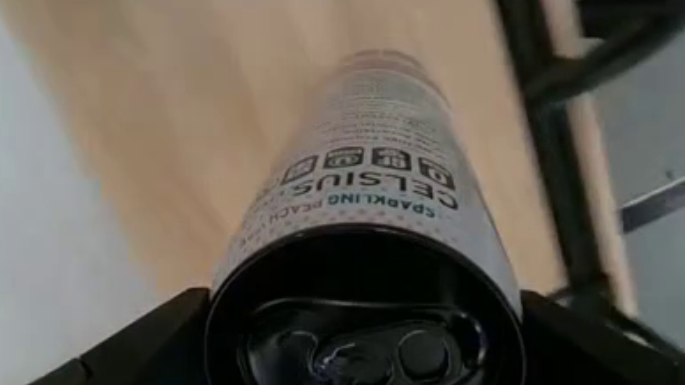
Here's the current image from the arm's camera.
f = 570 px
**Question:** the depth at the tall can at pixel [366, 361], in cm? A rough figure will do.
**Answer:** ~9 cm

